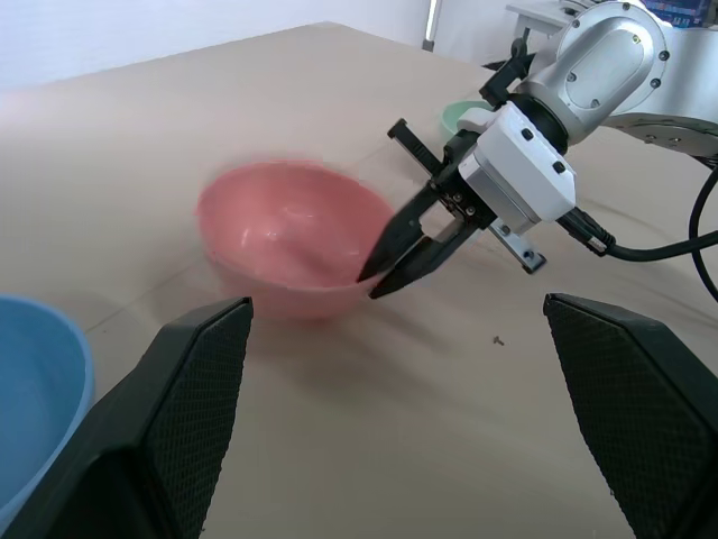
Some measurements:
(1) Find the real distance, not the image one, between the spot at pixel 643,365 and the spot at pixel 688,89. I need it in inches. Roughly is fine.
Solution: 9
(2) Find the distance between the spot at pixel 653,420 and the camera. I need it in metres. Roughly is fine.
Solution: 0.07
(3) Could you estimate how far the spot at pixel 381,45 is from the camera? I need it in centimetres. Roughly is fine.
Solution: 82
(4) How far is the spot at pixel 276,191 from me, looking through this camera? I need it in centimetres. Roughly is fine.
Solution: 34
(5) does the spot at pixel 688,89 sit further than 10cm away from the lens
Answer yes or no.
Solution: yes
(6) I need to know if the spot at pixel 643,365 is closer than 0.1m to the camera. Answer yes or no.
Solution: yes
